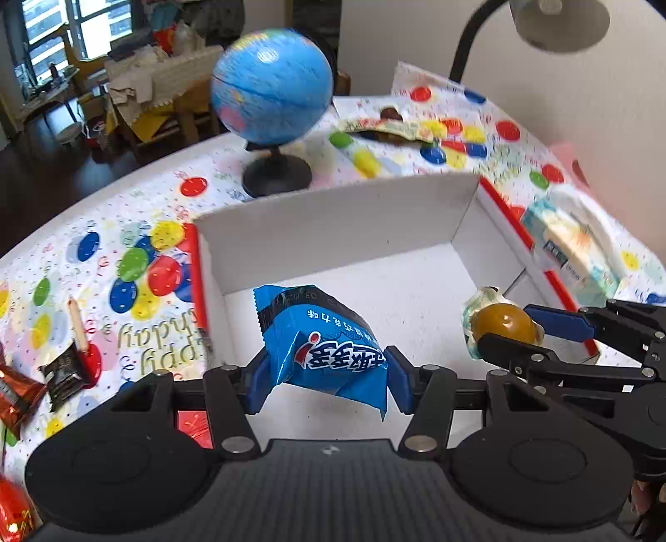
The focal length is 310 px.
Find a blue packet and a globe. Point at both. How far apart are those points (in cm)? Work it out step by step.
Blue packet: at (320, 345), depth ≈ 12.7 cm
Globe: at (271, 89), depth ≈ 25.4 cm
Gap in the image plane ≈ 21.3 cm
Depth gap = 25.4 - 12.7 = 12.7 cm
Total distance = √(gap in the image plane² + depth gap²) = √(21.3² + 12.7²) = 24.8 cm
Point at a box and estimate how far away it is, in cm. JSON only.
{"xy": [401, 249], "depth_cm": 34.5}
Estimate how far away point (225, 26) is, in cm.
129.5
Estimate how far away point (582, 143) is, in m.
0.449
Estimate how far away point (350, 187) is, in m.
0.253
